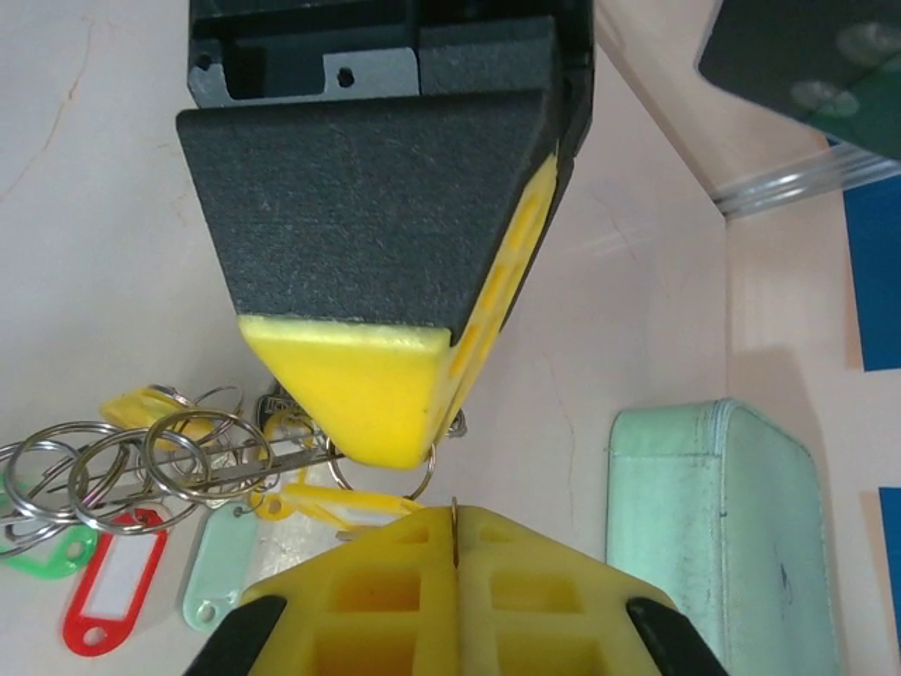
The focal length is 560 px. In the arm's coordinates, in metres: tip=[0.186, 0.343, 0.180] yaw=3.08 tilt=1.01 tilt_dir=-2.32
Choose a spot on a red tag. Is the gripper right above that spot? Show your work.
Red tag: at (102, 616)
Where the gripper would land: (155, 502)
Error right in the picture ≈ -0.009 m
Error up in the picture ≈ -0.038 m
Picture right, in the arm's axes = (cos(yaw), sin(yaw)) = (cos(3.08), sin(3.08)) = (-0.998, 0.062)
Picture up, in the arm's axes = (-sin(yaw), cos(yaw)) = (-0.062, -0.998)
Move = error right × picture right + error up × picture up = -0.009 × (-0.998, 0.062) + (-0.038) × (-0.062, -0.998) = (0.011, 0.037) m
Goal = tip + move = (0.186, 0.343) + (0.011, 0.037) = (0.197, 0.380) m
Length of the move = √(0.011² + 0.037²) = 0.039 m
Lined up (within 0.02 m)? 0.039 ≥ 0.02, so no
